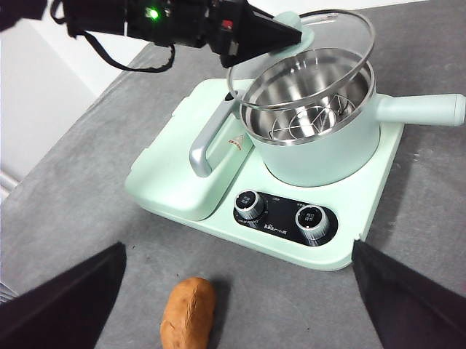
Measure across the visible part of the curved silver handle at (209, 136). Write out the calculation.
Actual size ~ 12.0 cm
Edge pixels: (195, 173), (226, 95)
Size in the image = sqrt((226 - 195)**2 + (173 - 95)**2) = 84 px
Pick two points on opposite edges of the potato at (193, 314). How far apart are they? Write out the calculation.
Actual size ~ 5.7 cm
Edge pixels: (165, 311), (212, 317)
Size in the image = sqrt((212 - 165)**2 + (317 - 311)**2) = 47 px
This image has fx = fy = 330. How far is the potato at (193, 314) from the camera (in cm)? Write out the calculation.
Distance = focal length * actual size / size in the image = 330 * 5.7 / 47 = 40.0 cm
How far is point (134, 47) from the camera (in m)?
1.135
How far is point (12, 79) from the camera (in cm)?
140.0
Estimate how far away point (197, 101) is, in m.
0.566
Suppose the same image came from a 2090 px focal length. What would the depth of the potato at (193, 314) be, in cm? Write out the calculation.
Distance = focal length * actual size / size in the image = 2090 * 5.7 / 47 = 253.5 cm
